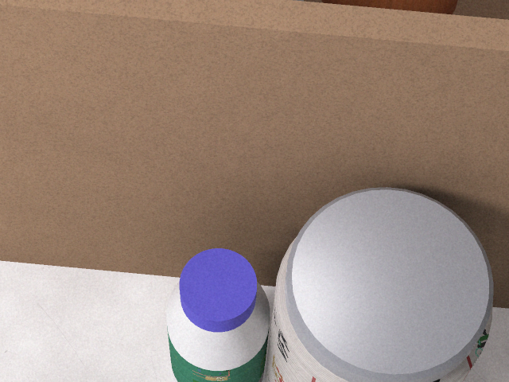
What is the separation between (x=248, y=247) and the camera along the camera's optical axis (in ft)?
1.781

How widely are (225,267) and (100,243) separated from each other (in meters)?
0.101

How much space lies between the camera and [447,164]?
455 mm

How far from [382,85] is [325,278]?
3.10 inches

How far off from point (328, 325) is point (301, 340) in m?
0.015

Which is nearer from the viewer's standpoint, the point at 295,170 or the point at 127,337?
the point at 295,170

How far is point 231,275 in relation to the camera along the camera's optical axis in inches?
18.54

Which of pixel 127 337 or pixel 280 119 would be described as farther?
pixel 127 337

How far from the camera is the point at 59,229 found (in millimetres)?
544

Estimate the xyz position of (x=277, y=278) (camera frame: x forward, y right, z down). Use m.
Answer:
(0.466, 0.009, 0.033)

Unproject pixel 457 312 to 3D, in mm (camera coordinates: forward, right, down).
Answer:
(442, 74, 44)

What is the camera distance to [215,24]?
15.14 inches

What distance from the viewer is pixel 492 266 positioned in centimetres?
53.7

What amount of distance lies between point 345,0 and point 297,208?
13.5 centimetres

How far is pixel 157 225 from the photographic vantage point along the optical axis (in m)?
0.530

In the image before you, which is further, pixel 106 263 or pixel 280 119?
pixel 106 263

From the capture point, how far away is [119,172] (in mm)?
486
